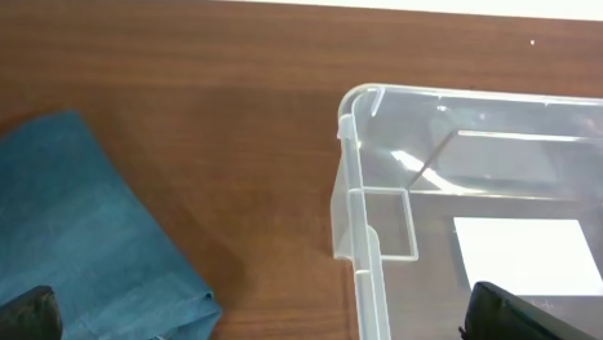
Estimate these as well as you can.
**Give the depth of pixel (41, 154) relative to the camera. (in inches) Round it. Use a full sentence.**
Pixel (41, 154) has a depth from the camera of 13 in.

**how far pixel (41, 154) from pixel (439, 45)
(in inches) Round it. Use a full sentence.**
Between pixel (41, 154) and pixel (439, 45), the distance is 18 in.

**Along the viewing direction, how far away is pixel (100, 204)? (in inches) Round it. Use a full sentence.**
The scene depth at pixel (100, 204) is 13 in.

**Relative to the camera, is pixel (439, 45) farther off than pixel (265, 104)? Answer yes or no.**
yes

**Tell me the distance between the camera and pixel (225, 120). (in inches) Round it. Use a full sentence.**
From where the picture was taken, pixel (225, 120) is about 17 in away.

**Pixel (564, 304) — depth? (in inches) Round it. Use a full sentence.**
The camera is separated from pixel (564, 304) by 15 in.

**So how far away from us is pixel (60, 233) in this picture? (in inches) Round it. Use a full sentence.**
Along the camera's viewing axis, pixel (60, 233) is 12 in out.

